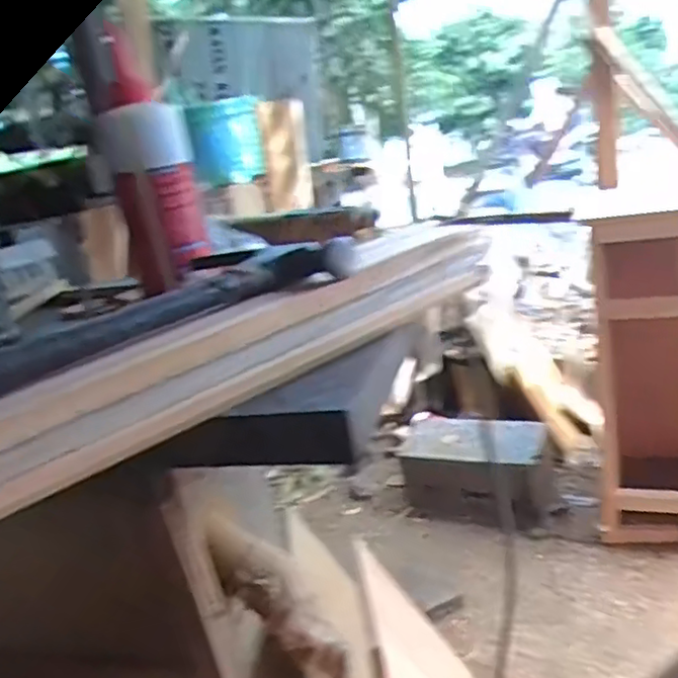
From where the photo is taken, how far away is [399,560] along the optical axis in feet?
5.903

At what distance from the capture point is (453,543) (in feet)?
5.877

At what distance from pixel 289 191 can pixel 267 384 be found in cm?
192.2

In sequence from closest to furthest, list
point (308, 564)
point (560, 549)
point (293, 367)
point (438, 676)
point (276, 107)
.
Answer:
1. point (293, 367)
2. point (308, 564)
3. point (438, 676)
4. point (560, 549)
5. point (276, 107)

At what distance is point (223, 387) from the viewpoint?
392 mm

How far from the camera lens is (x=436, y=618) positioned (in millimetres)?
1424

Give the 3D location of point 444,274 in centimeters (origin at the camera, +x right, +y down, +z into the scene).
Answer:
(8.0, -4.9, 51.8)

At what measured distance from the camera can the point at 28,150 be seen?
564mm

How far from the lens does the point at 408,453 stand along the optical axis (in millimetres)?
1851

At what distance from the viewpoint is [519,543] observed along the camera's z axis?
167.0 cm

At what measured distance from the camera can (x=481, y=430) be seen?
1.895 metres

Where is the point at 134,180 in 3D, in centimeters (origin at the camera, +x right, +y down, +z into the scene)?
(-15.0, -11.6, 49.8)

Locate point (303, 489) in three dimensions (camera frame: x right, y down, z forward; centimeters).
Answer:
(-12.1, 50.6, 229.1)

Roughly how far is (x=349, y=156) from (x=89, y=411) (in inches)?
85.27

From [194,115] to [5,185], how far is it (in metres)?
1.772

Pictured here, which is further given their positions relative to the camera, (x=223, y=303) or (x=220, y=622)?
(x=220, y=622)

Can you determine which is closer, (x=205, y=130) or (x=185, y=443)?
(x=185, y=443)

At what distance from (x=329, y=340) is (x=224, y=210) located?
201.8 cm

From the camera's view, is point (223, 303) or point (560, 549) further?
point (560, 549)

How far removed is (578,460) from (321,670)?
4.579 ft

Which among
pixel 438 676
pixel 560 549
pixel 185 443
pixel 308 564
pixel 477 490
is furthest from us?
pixel 477 490

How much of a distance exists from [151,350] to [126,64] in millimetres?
2422

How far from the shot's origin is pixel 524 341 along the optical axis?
2.217 metres
